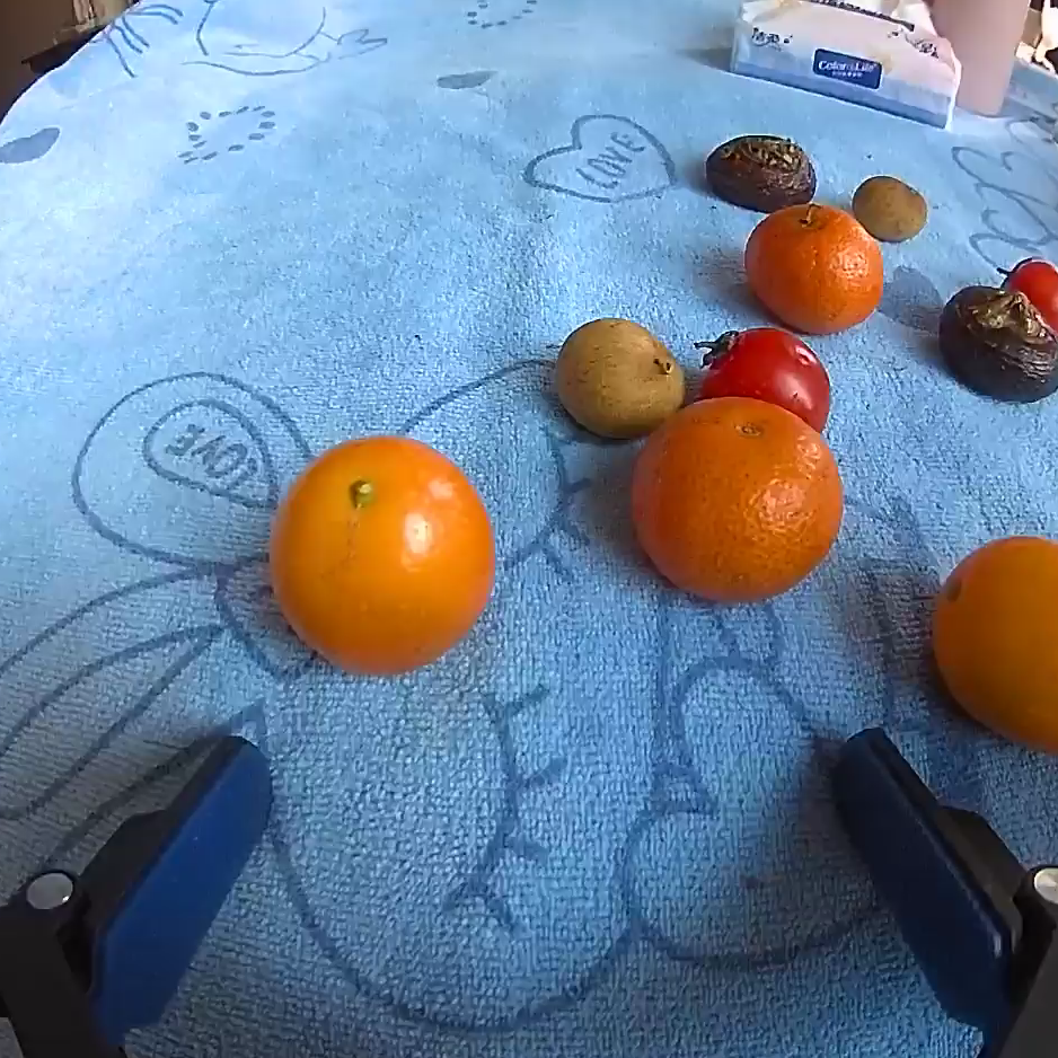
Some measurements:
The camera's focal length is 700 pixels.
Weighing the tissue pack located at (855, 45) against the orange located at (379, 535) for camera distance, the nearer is the orange.
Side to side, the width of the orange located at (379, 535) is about 3.5 cm.
